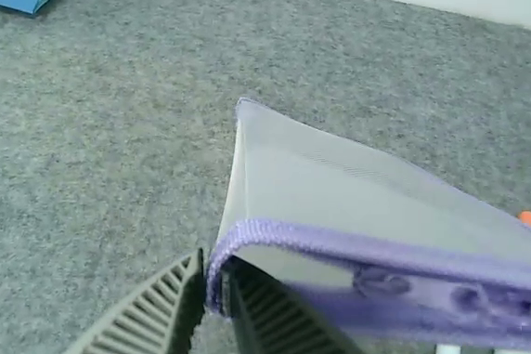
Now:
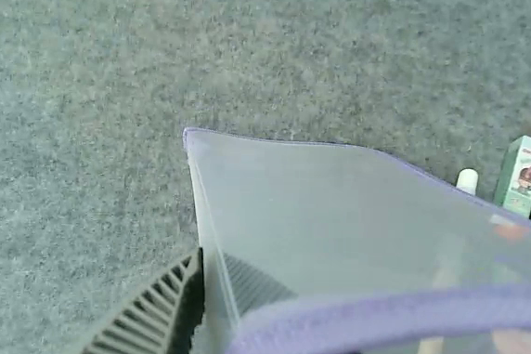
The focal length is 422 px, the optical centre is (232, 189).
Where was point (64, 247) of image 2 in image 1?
[18, 308]
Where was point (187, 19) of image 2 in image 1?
[185, 103]
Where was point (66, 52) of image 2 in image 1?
[62, 118]
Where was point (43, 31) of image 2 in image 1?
[43, 98]
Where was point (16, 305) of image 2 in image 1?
out of view
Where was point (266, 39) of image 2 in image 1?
hidden
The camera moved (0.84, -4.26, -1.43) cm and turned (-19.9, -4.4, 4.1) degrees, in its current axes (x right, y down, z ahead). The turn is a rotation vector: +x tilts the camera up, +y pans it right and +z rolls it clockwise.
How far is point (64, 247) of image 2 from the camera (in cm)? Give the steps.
Same point in image 1: (18, 308)
Lens distortion: small
Without the rotation = (18, 308) rotated by (19.9, 4.4, -4.1) degrees = (68, 170)
Parallax in y = 170 − 247 = -77 px
Pixels from centre = 170 − 189 = -19 px
Depth = (focal length × move down − pixels from centre × move ahead) ÷ parallax = (422 × (-4.26) − (-19) × (-1.43)) ÷ (-77) = (-1797.72 − 27.17) ÷ (-77) = -1824.89 ÷ (-77) = 23.7 cm
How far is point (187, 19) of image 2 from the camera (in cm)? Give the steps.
Same point in image 1: (185, 103)
Lens distortion: small
Without the rotation = (185, 103) rotated by (19.9, 4.4, -4.1) degrees = (201, -64)
Parallax in y = -64 − 19 = -83 px
Pixels from centre = -64 − 189 = -253 px
Depth = (focal length × move down − pixels from centre × move ahead) ÷ parallax = (422 × (-4.26) − (-253) × (-1.43)) ÷ (-83) = (-1797.72 − 361.79) ÷ (-83) = -2159.51 ÷ (-83) = 26.0 cm
